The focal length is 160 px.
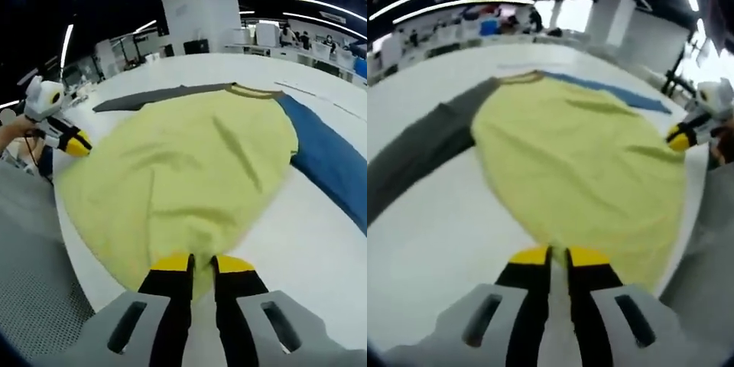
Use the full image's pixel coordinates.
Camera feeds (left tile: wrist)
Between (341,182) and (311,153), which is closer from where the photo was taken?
(341,182)

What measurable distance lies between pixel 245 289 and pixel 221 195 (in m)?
0.09

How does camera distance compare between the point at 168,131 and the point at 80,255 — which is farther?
the point at 168,131

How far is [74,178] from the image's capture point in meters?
0.23

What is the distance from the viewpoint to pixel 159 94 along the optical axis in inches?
15.38

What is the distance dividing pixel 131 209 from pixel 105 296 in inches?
3.77

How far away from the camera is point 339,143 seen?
149mm

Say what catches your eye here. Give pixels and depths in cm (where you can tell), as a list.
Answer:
- grey sleeve (153, 96): 38.7 cm
- blue sleeve (351, 191)

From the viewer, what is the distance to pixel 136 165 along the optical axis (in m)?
0.21

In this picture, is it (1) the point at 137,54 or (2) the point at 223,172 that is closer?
(2) the point at 223,172

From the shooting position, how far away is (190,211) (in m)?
0.14

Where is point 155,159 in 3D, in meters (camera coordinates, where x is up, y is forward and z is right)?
(0.031, 0.205, -0.036)

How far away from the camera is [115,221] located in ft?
0.52

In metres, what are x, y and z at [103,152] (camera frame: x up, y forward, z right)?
(0.053, 0.254, -0.140)

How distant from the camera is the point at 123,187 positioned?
18.8 cm

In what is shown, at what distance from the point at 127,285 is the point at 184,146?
173 mm

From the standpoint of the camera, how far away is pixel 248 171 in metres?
0.15

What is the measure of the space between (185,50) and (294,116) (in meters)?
2.84
